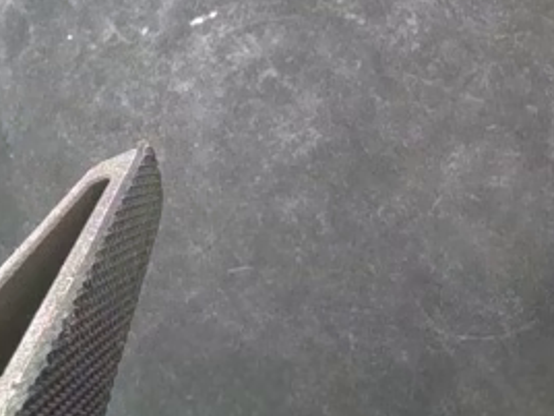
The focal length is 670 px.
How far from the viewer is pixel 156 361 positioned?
9.03 inches

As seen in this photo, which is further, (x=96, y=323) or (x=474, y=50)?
(x=474, y=50)

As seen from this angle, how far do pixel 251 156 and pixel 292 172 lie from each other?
17 millimetres

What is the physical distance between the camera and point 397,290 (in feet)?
0.68

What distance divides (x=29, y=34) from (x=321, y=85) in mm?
136

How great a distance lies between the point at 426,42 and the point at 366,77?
0.02 meters

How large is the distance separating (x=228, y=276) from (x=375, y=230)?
0.05 meters

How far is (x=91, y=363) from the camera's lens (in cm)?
10.9

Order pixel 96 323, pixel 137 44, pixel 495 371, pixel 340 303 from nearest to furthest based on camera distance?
pixel 96 323 → pixel 495 371 → pixel 340 303 → pixel 137 44

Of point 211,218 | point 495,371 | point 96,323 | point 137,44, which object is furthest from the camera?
point 137,44

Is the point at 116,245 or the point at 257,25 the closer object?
the point at 116,245

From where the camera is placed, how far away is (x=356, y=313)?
20.9 centimetres

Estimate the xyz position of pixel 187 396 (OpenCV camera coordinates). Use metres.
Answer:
(-0.028, 0.061, 0.222)

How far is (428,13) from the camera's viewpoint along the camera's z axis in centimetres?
22.7

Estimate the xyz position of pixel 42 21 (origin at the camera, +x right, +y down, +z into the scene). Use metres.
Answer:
(-0.098, -0.078, 0.294)

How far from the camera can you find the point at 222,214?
236mm

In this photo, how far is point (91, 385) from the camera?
108 mm

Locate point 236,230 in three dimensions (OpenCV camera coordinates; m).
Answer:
(-0.013, 0.008, 0.232)

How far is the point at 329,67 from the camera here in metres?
0.24

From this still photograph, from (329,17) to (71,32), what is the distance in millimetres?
112

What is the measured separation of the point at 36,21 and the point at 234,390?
180 mm

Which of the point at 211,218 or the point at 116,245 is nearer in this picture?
the point at 116,245

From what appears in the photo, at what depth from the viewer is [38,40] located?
0.956 ft
